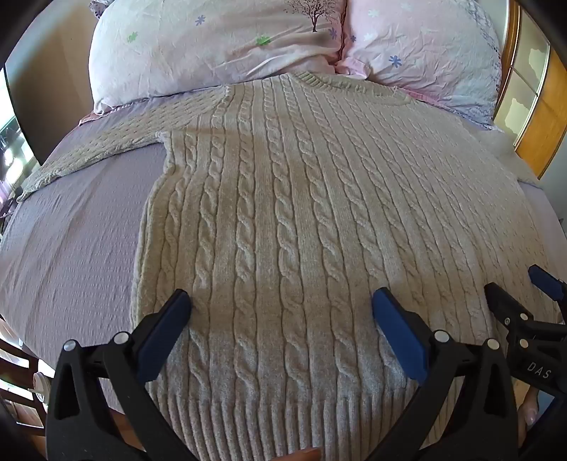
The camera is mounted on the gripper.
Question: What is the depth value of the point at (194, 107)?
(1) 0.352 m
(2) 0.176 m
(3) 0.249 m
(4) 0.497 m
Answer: 3

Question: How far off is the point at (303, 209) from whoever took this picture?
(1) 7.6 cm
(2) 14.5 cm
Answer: 2

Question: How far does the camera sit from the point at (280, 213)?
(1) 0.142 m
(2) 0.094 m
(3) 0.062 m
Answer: 1

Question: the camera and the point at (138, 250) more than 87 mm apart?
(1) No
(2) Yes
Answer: 2

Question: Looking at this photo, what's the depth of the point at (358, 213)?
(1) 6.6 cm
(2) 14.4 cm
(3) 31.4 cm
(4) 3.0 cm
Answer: 2

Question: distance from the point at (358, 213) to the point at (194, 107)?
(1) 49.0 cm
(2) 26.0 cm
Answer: 2

